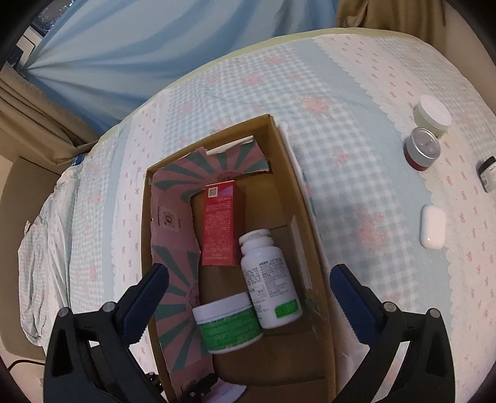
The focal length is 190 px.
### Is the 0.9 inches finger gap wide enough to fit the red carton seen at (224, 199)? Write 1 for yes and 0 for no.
0

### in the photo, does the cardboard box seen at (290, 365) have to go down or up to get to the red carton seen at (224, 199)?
up

